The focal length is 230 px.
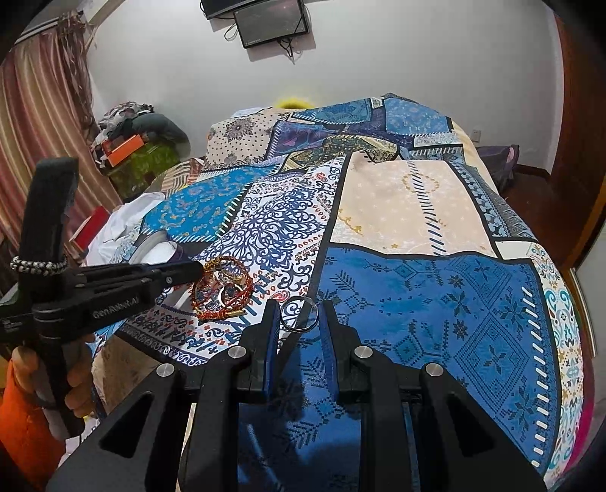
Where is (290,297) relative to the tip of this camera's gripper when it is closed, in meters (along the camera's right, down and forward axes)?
(-0.004, -0.002, 0.039)

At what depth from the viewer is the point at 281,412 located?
0.297 feet

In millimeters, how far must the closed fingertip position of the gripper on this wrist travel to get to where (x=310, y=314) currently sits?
23

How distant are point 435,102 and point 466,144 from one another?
38.94 inches

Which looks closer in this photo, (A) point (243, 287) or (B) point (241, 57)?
(A) point (243, 287)

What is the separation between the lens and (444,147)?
1.353 ft

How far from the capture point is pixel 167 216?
37.4 centimetres

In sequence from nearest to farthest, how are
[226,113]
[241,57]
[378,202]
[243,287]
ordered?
[243,287] → [378,202] → [241,57] → [226,113]

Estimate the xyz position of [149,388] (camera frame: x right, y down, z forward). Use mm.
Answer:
(-47, 44, 54)

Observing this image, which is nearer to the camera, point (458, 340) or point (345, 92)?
point (458, 340)

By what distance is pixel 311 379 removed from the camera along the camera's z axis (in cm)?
10.3

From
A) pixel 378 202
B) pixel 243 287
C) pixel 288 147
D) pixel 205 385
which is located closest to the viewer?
pixel 205 385

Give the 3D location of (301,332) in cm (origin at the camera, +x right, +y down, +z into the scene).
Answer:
(0.4, 5.0, 13.7)

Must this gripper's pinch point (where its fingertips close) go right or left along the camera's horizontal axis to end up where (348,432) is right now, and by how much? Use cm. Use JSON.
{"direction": "right", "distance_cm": 2.3}

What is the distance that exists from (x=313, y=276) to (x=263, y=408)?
0.104 meters

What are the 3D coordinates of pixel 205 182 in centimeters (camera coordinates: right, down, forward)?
(-18.5, -14.0, 44.7)

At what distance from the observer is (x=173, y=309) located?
0.607ft

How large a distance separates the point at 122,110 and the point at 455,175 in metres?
1.988

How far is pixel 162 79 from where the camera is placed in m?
1.188

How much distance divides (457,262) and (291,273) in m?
0.139

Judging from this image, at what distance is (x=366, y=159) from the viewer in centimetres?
32.7

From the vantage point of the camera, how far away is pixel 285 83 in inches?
46.63

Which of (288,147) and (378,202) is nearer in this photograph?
(378,202)

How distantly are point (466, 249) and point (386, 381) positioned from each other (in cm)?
17.3

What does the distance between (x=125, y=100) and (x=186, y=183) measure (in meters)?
1.371

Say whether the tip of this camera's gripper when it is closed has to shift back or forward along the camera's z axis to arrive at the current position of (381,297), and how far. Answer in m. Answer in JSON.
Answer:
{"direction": "forward", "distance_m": 0.019}

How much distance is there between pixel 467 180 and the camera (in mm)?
245
